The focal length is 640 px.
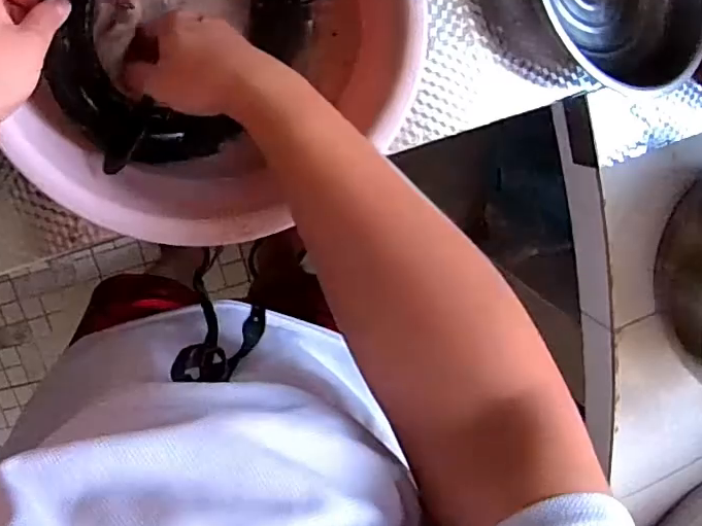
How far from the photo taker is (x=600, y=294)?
0.686 meters

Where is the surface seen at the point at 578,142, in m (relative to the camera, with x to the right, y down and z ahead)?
(0.251, -0.119, 0.640)

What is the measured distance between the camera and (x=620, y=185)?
0.632 meters

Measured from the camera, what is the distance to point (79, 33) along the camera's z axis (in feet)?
1.255

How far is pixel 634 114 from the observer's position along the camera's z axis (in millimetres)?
606

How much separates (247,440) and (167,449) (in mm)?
38

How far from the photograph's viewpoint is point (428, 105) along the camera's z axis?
0.566m

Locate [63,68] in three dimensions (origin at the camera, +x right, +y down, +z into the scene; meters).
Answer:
(-0.196, -0.140, 0.399)

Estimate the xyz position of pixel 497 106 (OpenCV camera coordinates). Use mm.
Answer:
(146, -140, 578)

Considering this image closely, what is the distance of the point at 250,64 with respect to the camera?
351 mm

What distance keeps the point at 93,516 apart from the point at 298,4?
0.396m

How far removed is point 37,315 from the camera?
1.258 metres

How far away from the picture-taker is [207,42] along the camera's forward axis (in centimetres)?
36.9

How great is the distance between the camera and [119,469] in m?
0.262
